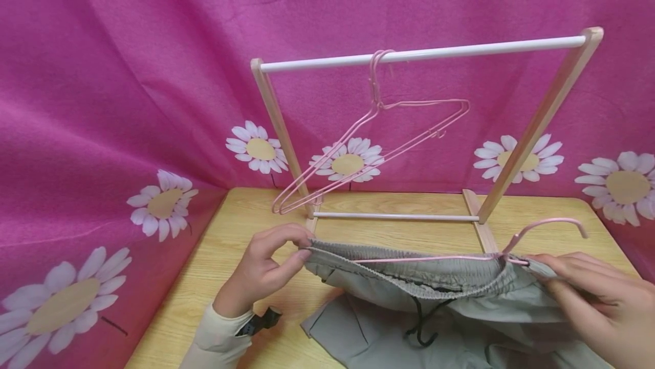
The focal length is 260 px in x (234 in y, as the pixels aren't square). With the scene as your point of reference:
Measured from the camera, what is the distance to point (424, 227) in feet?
2.133

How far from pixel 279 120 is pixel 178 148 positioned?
25.7cm

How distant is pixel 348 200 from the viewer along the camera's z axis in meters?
0.743

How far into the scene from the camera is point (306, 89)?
1.601 ft

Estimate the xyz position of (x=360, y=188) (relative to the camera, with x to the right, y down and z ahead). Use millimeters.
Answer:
(109, 11, 742)

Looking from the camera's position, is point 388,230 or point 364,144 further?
point 388,230

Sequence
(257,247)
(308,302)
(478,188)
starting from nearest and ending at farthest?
(257,247) < (308,302) < (478,188)

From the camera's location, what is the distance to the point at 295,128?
1.755ft

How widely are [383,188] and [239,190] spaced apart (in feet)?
1.474

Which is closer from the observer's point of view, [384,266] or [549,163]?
[384,266]

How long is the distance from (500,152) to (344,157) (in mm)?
362

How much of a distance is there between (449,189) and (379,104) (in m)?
0.433

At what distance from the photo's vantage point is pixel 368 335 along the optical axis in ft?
1.558

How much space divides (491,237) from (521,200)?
0.593 ft

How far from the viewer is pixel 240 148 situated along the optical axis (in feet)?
2.159

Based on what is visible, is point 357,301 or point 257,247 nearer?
point 257,247

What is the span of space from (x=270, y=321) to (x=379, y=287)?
0.180m

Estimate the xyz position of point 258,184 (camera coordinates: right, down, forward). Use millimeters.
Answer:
(-197, -2, 781)

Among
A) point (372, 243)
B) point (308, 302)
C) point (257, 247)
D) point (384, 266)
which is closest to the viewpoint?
point (257, 247)

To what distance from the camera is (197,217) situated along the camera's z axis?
656mm

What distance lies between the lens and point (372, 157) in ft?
2.068

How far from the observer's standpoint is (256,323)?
381 millimetres

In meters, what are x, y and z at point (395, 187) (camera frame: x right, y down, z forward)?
(0.204, 0.007, 0.723)
